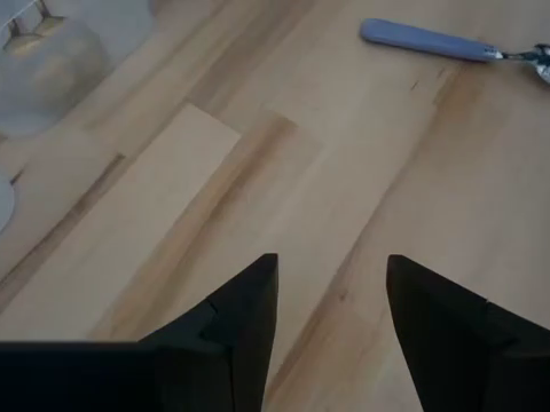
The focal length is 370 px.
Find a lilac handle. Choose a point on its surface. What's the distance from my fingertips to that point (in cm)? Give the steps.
Where the fingertips would meet: at (338, 274), depth: about 11.0 cm
Lilac handle: at (384, 32), depth: about 25.4 cm
Forward = object depth - fingertip depth = 25.4 - 11.0 = 14.4 cm
Right of the fingertips: about 4.5 cm
Down from the fingertips: about -14.1 cm
Straight-line distance = sqrt(forward^2 + right^2 + down^2) = sqrt(14.4^2 + 4.5^2 + (-14.1)^2) = 20.6 cm
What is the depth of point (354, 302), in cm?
20.7
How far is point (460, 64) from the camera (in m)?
0.26
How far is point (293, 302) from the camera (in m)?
0.20
